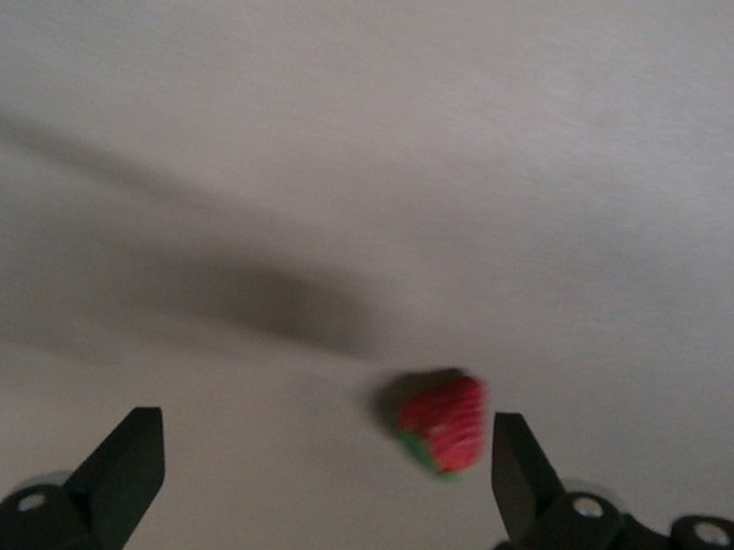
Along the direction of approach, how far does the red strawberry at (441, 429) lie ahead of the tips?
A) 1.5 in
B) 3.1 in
A
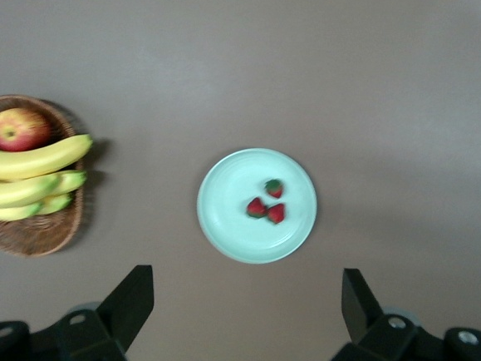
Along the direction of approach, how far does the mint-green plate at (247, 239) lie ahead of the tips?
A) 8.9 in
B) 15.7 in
B
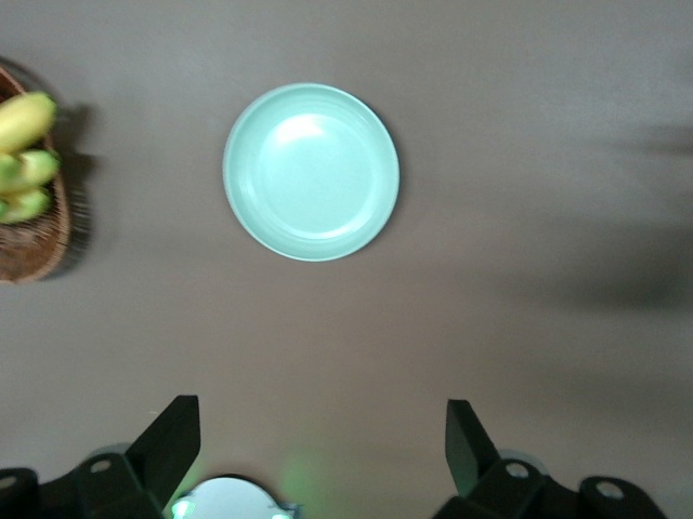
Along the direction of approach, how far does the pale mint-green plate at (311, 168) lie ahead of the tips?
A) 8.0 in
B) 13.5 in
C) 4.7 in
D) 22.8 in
B
